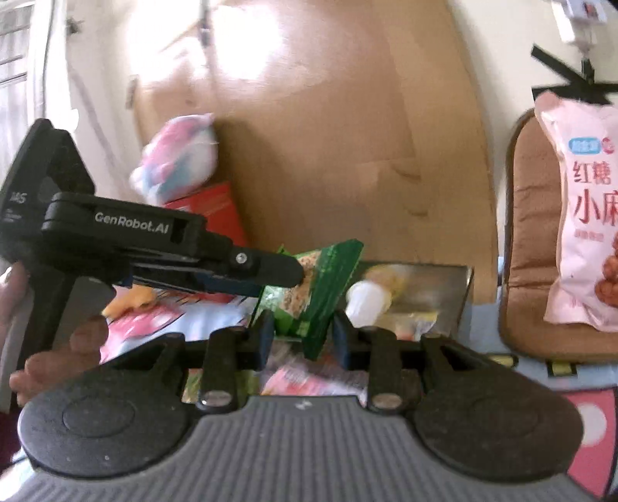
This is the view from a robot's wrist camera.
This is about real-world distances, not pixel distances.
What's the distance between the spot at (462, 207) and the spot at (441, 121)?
Roughly 10.6 cm.
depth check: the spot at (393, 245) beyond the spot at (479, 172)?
Yep.
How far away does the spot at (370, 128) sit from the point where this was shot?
Roughly 32.2 cm.
